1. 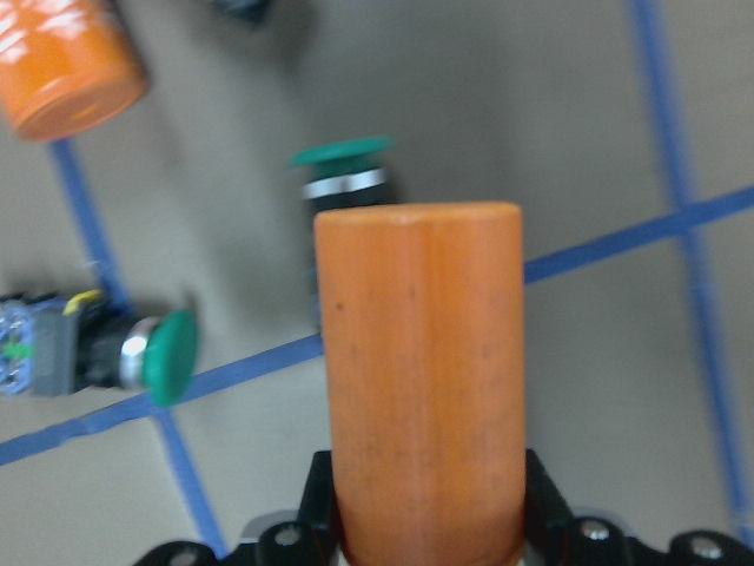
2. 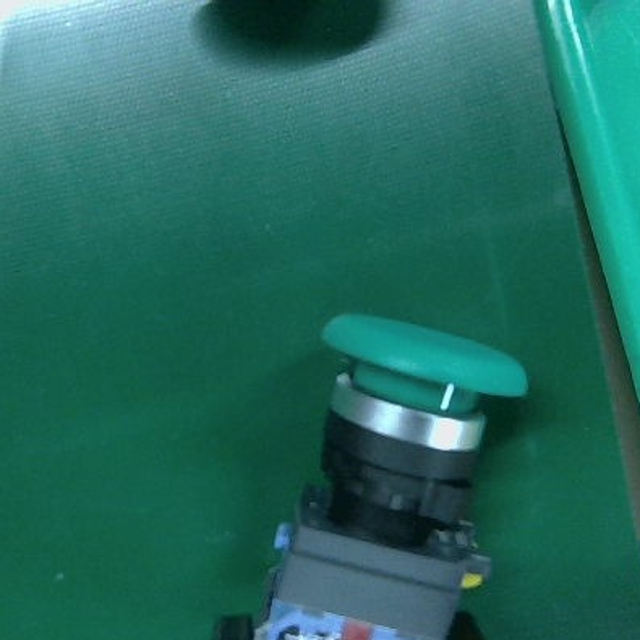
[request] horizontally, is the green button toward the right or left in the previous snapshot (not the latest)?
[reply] left
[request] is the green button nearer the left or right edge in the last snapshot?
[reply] right
